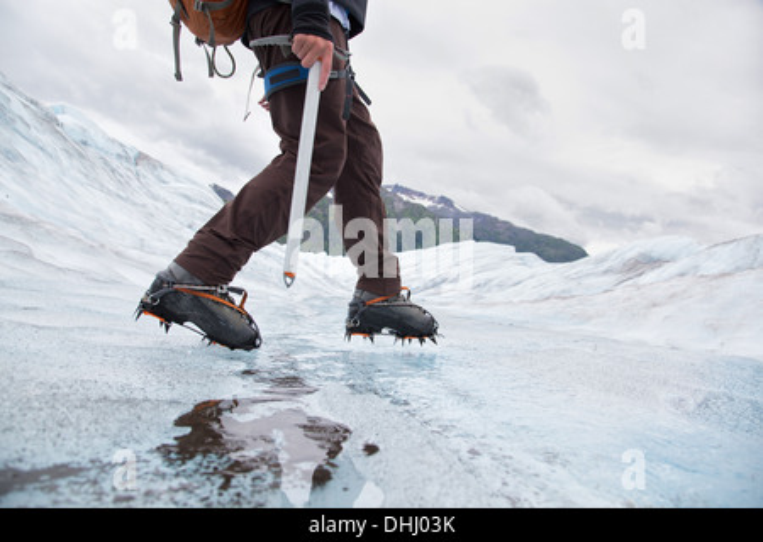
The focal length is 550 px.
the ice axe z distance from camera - 1.31 m
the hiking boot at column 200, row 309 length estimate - 0.30 m
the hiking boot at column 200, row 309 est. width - 0.11 m
